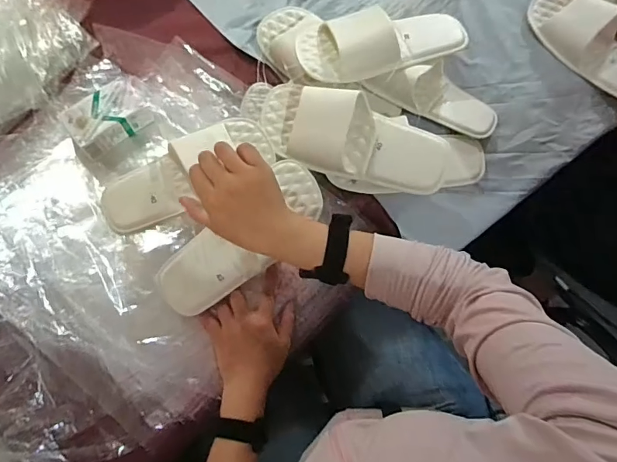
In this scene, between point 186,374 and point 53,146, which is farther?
point 53,146

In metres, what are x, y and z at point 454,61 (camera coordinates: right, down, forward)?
(0.229, -0.266, 0.694)

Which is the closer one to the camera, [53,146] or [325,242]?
[325,242]

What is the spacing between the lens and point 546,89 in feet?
2.19

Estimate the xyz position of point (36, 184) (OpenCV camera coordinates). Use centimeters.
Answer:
(-35.9, -6.2, 58.5)

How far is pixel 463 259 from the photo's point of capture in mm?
440

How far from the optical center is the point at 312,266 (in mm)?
453

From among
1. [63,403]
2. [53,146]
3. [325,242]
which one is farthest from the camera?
[53,146]

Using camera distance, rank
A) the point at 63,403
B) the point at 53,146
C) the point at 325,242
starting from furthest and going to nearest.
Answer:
the point at 53,146
the point at 63,403
the point at 325,242

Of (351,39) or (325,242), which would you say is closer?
(325,242)

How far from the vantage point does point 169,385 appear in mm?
535

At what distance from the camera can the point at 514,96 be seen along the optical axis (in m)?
0.67

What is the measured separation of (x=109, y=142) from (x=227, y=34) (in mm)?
248

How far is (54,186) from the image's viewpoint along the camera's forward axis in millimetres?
588

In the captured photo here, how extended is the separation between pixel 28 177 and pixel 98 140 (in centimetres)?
10.1

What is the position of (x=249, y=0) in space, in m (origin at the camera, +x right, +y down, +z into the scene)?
(-0.095, -0.371, 0.712)

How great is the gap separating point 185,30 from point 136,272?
38.9cm

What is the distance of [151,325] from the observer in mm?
540

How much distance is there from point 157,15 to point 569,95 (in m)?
0.64

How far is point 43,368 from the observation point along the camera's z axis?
21.01 inches

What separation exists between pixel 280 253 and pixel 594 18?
0.58 m

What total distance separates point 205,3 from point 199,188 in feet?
1.42

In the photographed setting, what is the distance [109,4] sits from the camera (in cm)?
68.7
